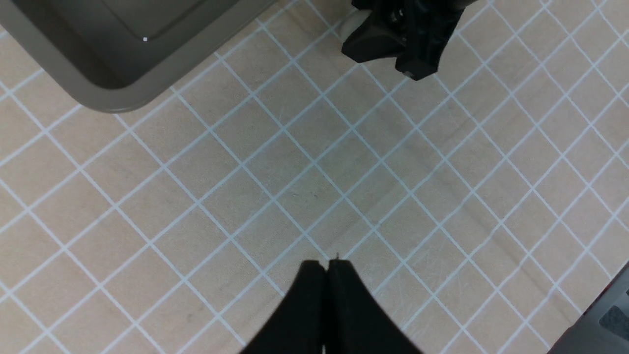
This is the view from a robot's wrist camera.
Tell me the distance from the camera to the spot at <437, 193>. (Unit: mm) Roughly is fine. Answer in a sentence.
The camera is 403 millimeters from the spot at <437, 193>.

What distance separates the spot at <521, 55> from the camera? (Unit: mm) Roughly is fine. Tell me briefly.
Looks like 437 millimeters.

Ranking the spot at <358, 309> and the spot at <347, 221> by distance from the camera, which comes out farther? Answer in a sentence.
The spot at <347, 221>, it's more distant.

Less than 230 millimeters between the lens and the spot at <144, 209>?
no

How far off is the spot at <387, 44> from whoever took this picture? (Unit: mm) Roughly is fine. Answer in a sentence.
That's 330 millimeters.

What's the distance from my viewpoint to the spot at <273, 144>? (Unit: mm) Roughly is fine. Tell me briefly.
Estimated at 378 millimeters.

